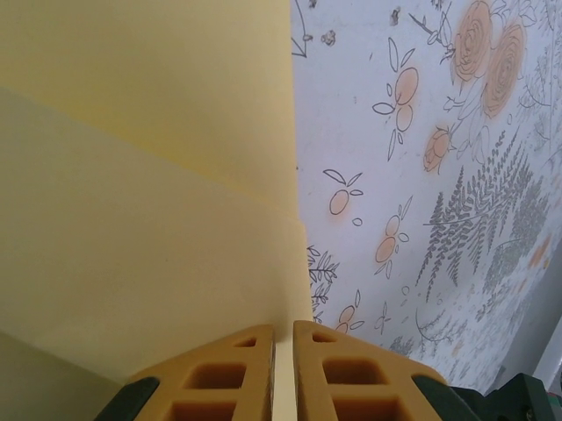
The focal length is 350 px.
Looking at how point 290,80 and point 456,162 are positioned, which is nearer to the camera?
point 290,80

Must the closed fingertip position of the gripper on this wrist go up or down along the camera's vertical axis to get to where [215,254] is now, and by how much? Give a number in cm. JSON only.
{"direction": "up", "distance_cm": 2.5}

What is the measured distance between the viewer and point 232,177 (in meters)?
0.073

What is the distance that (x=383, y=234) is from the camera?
0.130 meters

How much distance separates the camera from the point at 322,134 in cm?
9.0

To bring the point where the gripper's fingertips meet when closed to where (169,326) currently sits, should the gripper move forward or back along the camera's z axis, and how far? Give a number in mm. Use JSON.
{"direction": "back", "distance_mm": 23}

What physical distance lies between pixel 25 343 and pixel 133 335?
0.055ft

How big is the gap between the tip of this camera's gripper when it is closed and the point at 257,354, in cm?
2.2

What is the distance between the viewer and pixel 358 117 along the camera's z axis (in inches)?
3.81

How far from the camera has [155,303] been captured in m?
0.068

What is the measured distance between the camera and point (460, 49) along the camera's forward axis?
122 millimetres

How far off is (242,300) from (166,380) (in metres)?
0.026

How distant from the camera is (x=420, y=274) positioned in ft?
0.559

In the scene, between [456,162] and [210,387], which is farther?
[456,162]

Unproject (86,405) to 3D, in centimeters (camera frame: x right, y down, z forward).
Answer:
(-3.7, 3.8, 6.7)

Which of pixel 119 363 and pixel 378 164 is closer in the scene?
pixel 119 363

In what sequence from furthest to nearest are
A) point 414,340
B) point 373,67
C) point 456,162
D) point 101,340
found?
point 414,340, point 456,162, point 373,67, point 101,340

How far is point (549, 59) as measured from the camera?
0.188m

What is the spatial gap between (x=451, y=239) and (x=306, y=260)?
0.117 metres

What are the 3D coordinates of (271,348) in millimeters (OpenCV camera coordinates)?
(-1, 31, 76)

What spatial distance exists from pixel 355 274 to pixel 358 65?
7.2 cm

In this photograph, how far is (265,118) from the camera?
74mm

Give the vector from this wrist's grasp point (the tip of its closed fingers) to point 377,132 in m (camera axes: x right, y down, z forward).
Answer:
(0.029, -0.059, 0.012)

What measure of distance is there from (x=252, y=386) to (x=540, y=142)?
10.55 inches

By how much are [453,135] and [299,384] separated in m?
0.122

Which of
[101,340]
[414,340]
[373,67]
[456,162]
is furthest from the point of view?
[414,340]

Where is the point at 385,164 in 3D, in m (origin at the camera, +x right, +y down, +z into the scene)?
(0.036, -0.015, 0.114)
